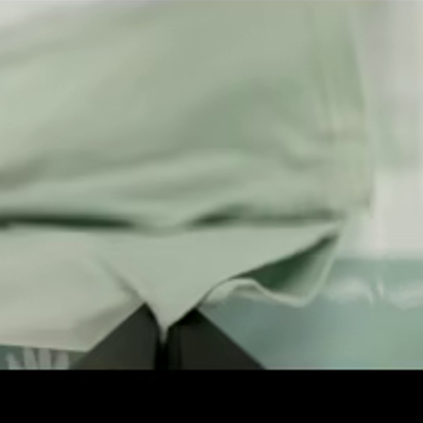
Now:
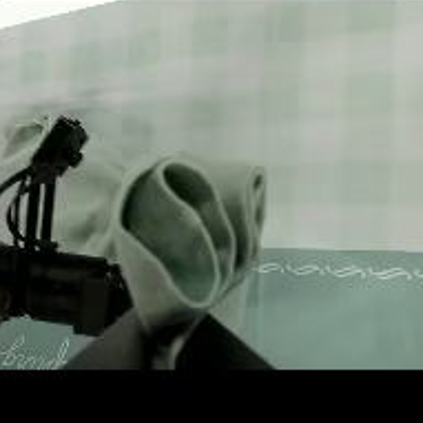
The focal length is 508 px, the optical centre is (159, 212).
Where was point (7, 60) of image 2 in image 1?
out of view
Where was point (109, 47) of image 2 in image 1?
out of view
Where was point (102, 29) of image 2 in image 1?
out of view
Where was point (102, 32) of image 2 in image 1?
out of view
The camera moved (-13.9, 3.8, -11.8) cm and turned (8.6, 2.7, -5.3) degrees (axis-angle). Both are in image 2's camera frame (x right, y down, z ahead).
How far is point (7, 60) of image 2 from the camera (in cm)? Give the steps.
Same point in image 1: out of view, so can't triangulate
Depth ≈ 64.0 cm
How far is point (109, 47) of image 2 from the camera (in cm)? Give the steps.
Same point in image 1: out of view, so can't triangulate
Depth ≈ 57.2 cm
